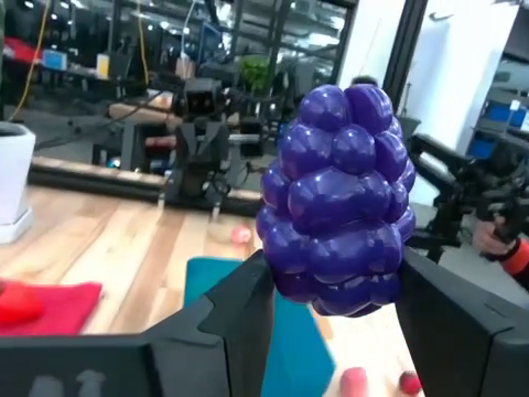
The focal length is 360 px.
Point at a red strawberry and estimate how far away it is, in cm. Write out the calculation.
Pixel: (14, 308)
Edges: (15, 282), (15, 324)
Size in pixels = 324 − 282 = 42 px
Real size ≈ 4.0 cm
Distance = focal length × real size ÷ size in pixels = 360 × 4.0 ÷ 42 = 34.3 cm
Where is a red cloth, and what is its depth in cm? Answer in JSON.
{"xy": [68, 301], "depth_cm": 38.7}
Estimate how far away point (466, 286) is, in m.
0.077
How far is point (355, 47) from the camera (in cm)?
467.2
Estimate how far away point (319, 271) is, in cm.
9.5
